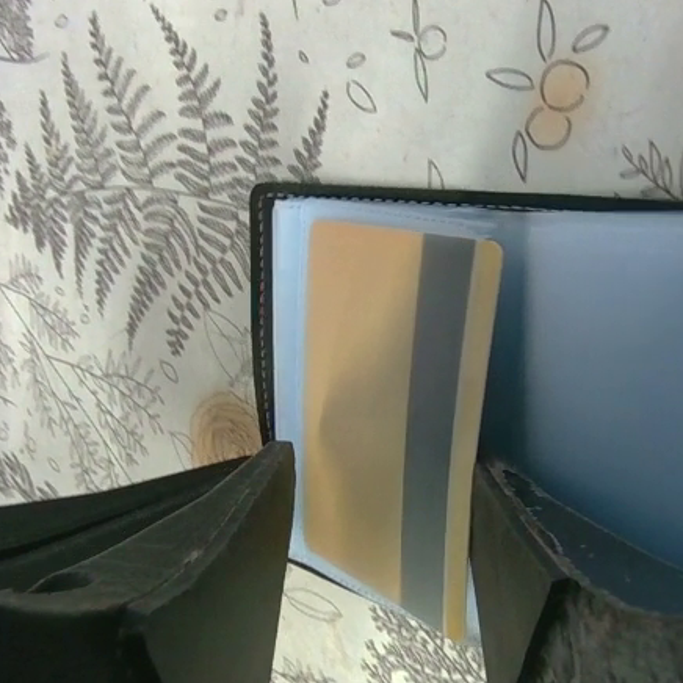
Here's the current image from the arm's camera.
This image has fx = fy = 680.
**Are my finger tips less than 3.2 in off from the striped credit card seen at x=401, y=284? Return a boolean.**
true

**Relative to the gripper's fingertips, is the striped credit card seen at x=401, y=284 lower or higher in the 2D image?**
higher

